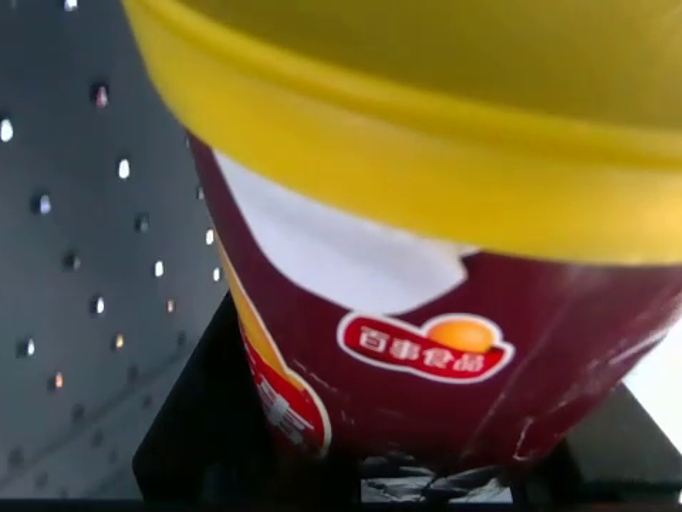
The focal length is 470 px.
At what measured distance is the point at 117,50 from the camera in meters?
0.13

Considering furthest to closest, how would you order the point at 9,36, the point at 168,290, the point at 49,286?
the point at 168,290 > the point at 49,286 > the point at 9,36

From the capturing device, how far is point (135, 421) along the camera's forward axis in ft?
0.76

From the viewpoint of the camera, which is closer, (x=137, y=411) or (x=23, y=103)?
(x=23, y=103)

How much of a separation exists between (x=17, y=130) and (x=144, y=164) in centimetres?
4.0

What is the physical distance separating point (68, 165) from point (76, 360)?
83mm

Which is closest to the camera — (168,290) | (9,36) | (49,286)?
(9,36)

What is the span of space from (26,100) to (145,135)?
3.7 centimetres

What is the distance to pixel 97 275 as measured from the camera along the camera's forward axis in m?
0.17

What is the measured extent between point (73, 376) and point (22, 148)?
99 millimetres

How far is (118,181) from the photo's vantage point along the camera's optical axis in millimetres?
155

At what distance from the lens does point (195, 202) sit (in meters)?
0.19

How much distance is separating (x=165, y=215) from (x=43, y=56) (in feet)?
0.23

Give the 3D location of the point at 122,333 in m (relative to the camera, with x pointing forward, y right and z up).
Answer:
(0.196, -0.090, -0.032)

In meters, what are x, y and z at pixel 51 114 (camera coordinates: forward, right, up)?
(0.127, -0.077, 0.038)

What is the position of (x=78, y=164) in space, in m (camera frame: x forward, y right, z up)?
(0.141, -0.077, 0.027)

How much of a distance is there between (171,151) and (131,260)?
0.04 m

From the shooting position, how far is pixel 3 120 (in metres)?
0.12

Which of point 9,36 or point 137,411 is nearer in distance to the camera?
point 9,36

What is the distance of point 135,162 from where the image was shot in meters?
0.16

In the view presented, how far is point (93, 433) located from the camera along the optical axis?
0.21 m

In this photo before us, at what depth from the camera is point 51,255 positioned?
151 mm

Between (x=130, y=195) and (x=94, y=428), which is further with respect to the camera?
(x=94, y=428)
